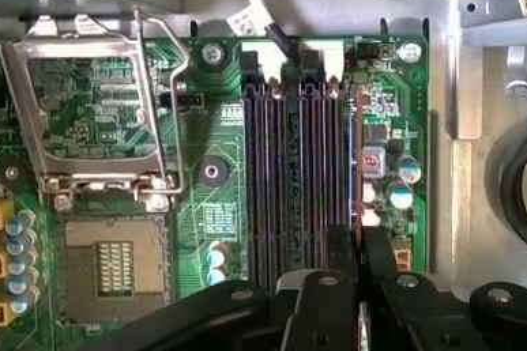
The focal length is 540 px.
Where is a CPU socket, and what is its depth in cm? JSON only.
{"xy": [106, 275], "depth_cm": 20.3}
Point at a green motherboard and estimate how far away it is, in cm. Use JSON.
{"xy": [204, 172], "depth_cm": 20.0}
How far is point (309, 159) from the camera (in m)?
0.195
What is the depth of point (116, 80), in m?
0.197
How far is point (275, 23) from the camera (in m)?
0.197
